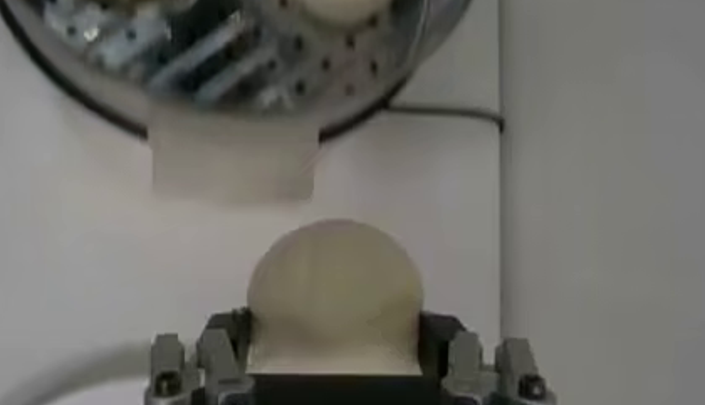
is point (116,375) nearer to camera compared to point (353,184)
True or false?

True.

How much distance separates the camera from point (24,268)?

0.386 meters.

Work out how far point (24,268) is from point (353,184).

0.270 meters.

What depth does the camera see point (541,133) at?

0.508 meters.

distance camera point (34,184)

0.400 meters.

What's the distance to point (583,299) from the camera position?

0.433 meters.

